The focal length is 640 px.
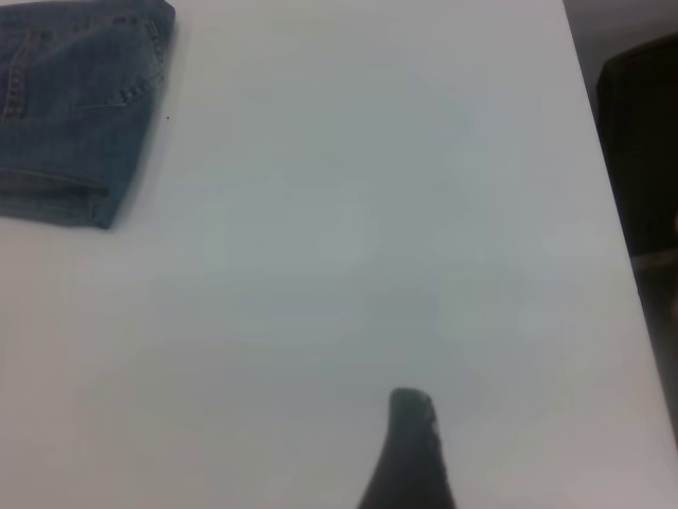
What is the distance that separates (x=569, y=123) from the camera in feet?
1.833

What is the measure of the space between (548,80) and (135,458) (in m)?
0.466

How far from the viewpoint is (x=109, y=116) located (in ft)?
1.814

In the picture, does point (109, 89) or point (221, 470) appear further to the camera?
point (109, 89)

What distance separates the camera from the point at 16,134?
0.547 m

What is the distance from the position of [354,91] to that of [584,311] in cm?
27.7

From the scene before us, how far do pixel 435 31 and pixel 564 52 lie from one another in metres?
0.121

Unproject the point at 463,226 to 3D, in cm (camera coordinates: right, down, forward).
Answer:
(10.2, -2.7, 50.5)

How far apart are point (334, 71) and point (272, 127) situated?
0.087m

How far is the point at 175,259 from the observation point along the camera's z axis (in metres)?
0.501

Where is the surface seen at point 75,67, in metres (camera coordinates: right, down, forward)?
(-0.232, -0.174, 0.586)

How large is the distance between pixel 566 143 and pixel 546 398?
229 mm

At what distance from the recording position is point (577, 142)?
0.547 meters

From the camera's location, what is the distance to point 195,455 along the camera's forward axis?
0.420 meters

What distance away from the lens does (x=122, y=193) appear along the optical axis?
0.515 meters

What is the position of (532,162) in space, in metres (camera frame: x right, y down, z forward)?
(0.165, -0.081, 0.537)

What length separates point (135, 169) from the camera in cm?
53.0

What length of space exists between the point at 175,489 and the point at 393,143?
1.053 feet

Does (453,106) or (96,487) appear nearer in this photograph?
(96,487)

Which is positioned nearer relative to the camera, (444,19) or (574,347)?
(574,347)

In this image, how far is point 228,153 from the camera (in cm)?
55.5
